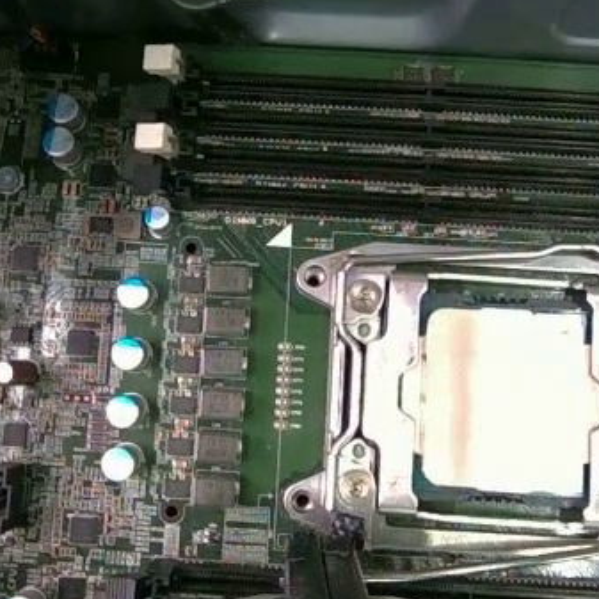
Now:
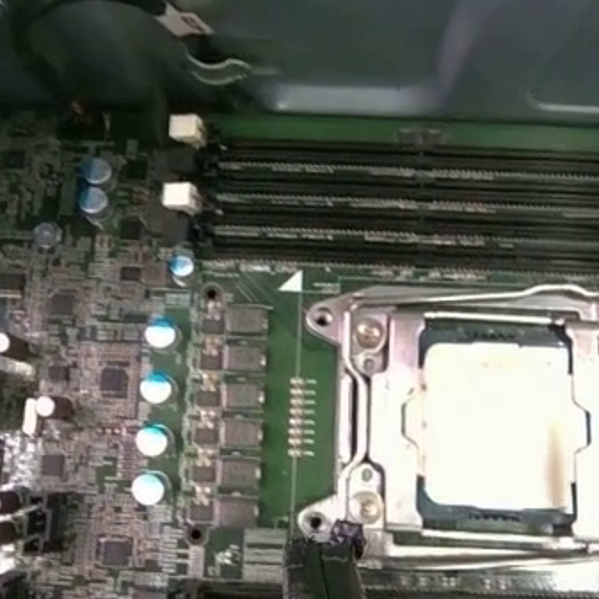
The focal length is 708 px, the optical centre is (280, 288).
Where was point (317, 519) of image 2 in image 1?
[304, 498]
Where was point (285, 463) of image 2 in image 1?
[269, 436]
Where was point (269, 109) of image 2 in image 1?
[258, 39]
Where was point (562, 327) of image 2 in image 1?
[581, 292]
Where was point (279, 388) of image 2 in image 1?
[265, 354]
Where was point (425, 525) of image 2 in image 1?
[421, 507]
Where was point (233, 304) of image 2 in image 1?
[215, 261]
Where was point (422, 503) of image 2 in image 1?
[418, 484]
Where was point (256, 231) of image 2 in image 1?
[242, 179]
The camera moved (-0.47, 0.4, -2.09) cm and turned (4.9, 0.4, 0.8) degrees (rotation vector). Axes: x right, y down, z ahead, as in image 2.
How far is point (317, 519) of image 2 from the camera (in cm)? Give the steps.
In image 1: (304, 498)
Lens distortion: small
Without the rotation = (304, 498) rotated by (-4.9, -0.4, -0.8) degrees = (303, 565)
Parallax in y = 565 − 519 = 46 px
Pixels from centre = 565 − 288 = 277 px
Depth = (focal length × move down − pixels from centre × move ahead) ÷ parallax = (708 × 0.4 − 277 × (-2.09)) ÷ 46 = (283.2 − (-578.93)) ÷ 46 = 862.13 ÷ 46 = 18.7 cm
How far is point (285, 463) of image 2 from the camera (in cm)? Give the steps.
In image 1: (269, 436)
Lens distortion: small
Without the rotation = (269, 436) rotated by (-4.9, -0.4, -0.8) degrees = (266, 501)
Parallax in y = 501 − 463 = 38 px
Pixels from centre = 501 − 288 = 213 px
Depth = (focal length × move down − pixels from centre × move ahead) ÷ parallax = (708 × 0.4 − 213 × (-2.09)) ÷ 38 = (283.2 − (-445.17)) ÷ 38 = 728.37 ÷ 38 = 19.2 cm
